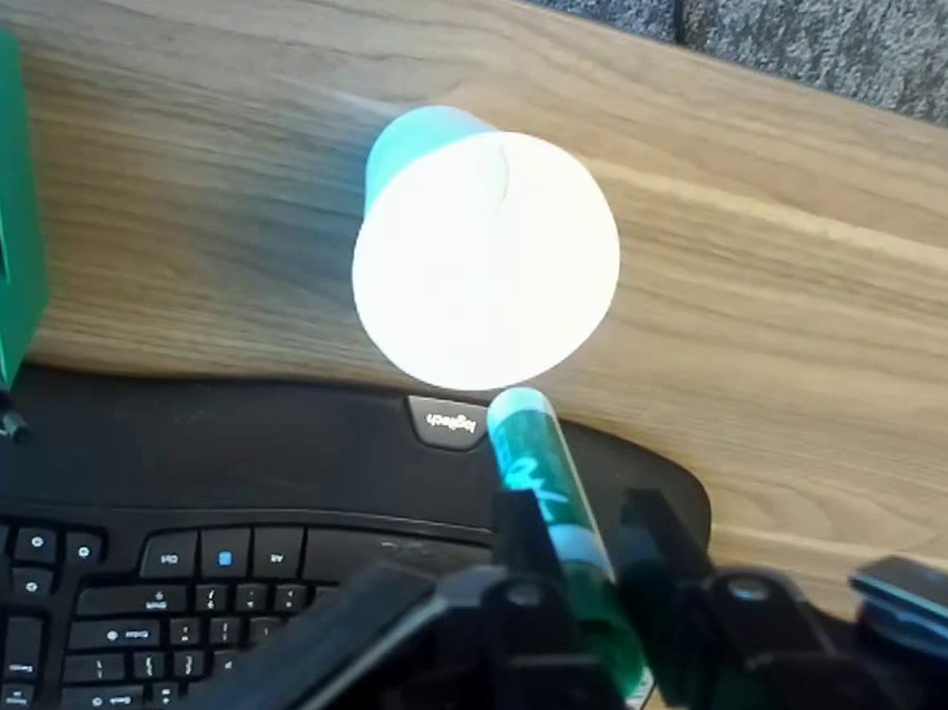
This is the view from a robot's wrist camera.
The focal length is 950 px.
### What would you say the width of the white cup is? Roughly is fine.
88 mm.

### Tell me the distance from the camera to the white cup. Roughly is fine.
306 mm.

